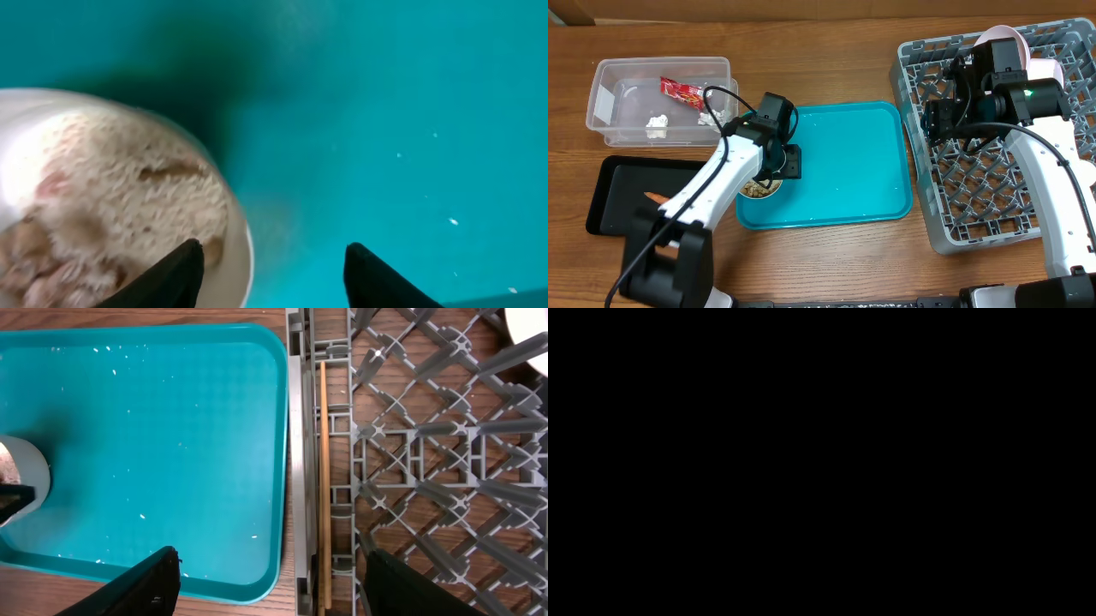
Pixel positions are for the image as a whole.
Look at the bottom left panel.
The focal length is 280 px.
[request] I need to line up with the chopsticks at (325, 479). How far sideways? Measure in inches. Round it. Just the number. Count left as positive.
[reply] -2
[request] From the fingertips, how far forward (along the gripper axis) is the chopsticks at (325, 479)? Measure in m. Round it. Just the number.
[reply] 0.16
